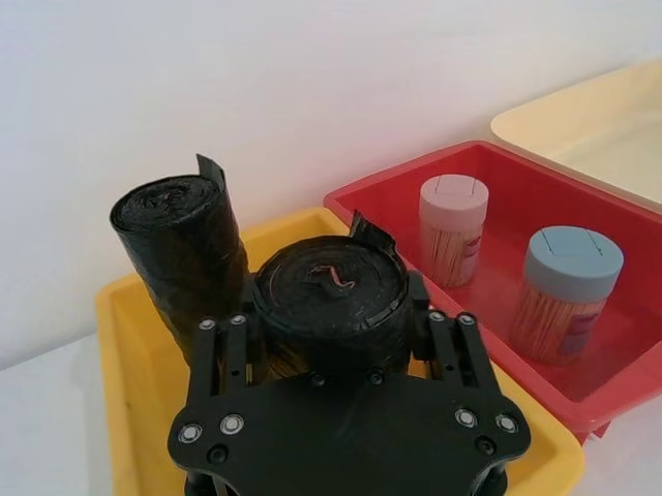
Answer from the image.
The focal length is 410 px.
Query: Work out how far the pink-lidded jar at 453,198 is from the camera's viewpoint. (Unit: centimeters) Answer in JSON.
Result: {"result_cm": 30.4}
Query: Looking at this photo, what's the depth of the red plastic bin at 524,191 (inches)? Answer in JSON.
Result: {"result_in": 14.7}
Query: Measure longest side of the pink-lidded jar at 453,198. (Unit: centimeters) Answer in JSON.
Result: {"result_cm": 9.5}
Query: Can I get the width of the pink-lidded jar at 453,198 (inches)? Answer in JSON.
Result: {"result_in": 1.9}
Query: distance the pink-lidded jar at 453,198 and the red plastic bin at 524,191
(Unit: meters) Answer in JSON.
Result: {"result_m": 0.113}
